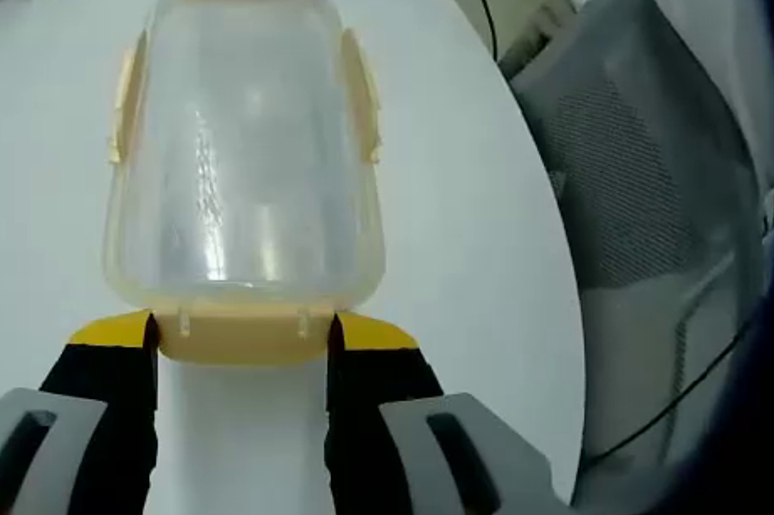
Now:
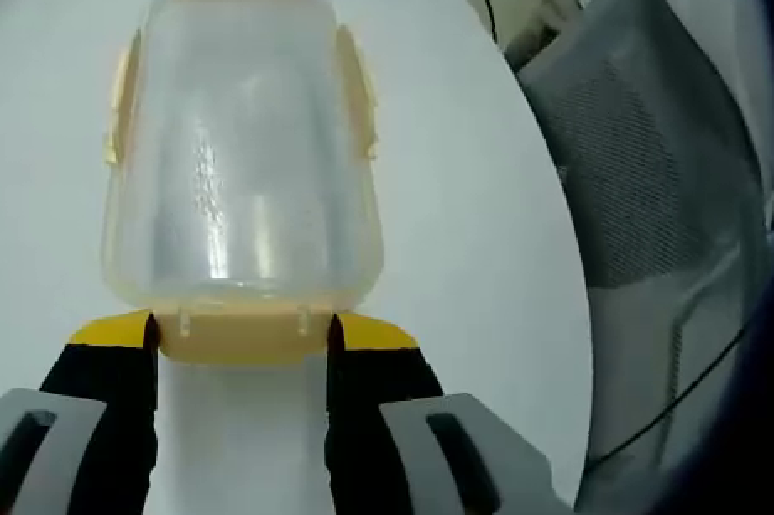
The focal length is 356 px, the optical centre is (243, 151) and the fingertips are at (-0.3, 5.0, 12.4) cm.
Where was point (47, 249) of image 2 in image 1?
[55, 258]
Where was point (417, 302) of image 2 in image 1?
[417, 305]
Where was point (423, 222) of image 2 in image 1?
[421, 227]
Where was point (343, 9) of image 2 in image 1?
[347, 13]
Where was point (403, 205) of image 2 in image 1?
[402, 211]
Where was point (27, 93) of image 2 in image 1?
[37, 106]
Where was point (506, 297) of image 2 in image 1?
[502, 300]
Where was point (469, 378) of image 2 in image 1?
[468, 378]
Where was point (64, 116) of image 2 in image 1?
[73, 129]
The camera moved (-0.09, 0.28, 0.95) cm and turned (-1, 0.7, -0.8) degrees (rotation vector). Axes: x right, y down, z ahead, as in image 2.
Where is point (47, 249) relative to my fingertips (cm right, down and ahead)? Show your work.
Match in image 1: (55, 258)
Lens distortion: too large to triangulate
Depth: about 20.7 cm
Right of the camera: about -13.2 cm
Down from the camera: about 6.5 cm
Offset = (right, down, depth) - fingertips = (-13.2, 6.5, 20.7) - (-0.3, 5.0, 12.4) = (-12.9, 1.5, 8.3) cm
If I closed now, would that point be between the fingertips? no
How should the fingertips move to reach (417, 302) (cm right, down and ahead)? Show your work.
Match in image 1: (417, 305)
Lens distortion: too large to triangulate
Depth: about 17.6 cm
Right of the camera: about 10.1 cm
Down from the camera: about 8.8 cm
Offset = (right, down, depth) - fingertips = (10.1, 8.8, 17.6) - (-0.3, 5.0, 12.4) = (10.4, 3.8, 5.2) cm
If I closed now, would that point be between the fingertips? no
